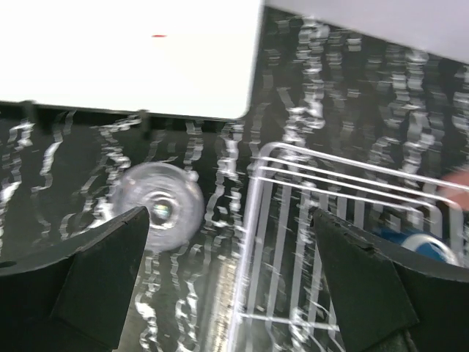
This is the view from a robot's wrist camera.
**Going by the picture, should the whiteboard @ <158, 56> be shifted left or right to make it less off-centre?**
Right

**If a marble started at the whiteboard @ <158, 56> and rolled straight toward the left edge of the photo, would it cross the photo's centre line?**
No

